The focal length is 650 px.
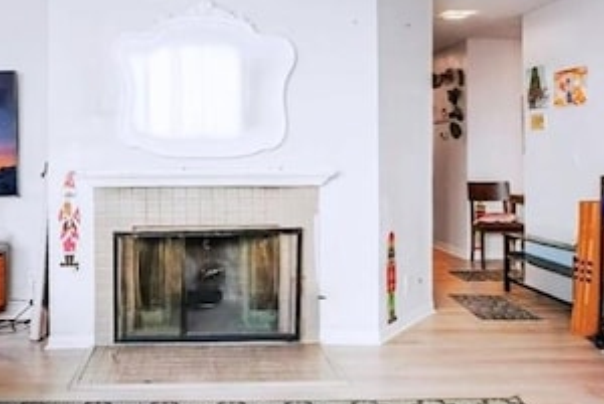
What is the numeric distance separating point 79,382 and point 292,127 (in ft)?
6.36

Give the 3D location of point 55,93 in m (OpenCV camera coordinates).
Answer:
(-1.49, -0.66, 3.79)

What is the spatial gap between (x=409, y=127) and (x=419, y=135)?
162 mm

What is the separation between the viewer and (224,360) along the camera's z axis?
3695 mm

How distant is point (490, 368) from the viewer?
3.74 metres

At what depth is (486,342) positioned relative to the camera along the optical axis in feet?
13.9

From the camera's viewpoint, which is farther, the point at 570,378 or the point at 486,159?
the point at 486,159

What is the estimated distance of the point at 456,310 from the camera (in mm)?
5045

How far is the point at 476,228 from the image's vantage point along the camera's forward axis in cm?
668

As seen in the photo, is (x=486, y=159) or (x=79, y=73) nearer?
(x=79, y=73)

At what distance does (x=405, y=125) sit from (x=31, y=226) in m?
2.68

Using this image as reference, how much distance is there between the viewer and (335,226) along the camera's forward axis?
13.6ft

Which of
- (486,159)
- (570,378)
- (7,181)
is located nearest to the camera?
(570,378)

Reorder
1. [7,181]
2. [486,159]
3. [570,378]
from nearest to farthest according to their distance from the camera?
[570,378] < [7,181] < [486,159]

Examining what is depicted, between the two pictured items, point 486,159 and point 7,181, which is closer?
point 7,181

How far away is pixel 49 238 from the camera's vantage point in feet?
12.7

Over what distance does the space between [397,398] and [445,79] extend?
527 centimetres

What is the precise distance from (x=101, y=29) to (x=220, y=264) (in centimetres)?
162

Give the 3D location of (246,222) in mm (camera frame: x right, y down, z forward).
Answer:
(-350, 123, 4005)

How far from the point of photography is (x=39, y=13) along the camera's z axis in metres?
4.34

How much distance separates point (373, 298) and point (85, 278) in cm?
179

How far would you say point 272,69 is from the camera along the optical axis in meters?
4.00

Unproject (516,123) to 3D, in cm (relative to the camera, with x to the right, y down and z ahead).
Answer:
(229, -85, 747)
